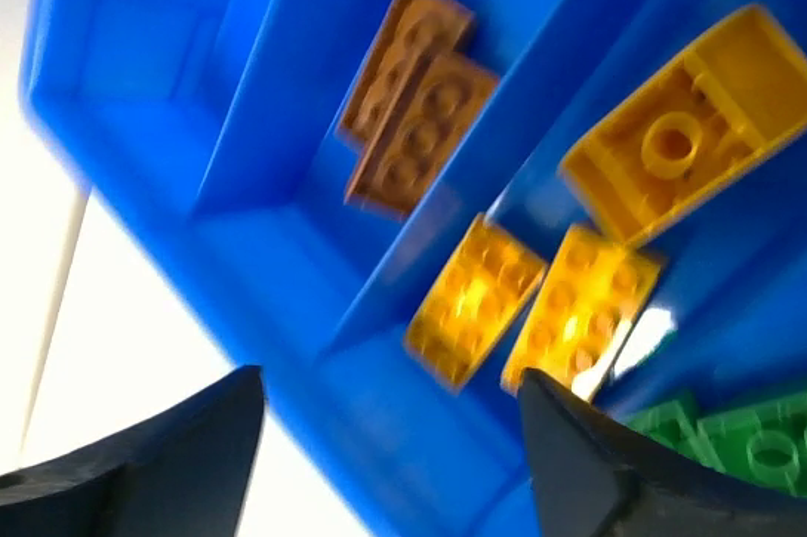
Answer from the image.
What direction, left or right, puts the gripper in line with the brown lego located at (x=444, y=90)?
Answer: Right.
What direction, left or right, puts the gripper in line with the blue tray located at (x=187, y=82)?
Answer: Left.
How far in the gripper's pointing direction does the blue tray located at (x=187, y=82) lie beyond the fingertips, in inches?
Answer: Approximately 7 in.
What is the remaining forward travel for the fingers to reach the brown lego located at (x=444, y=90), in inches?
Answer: Approximately 4 in.
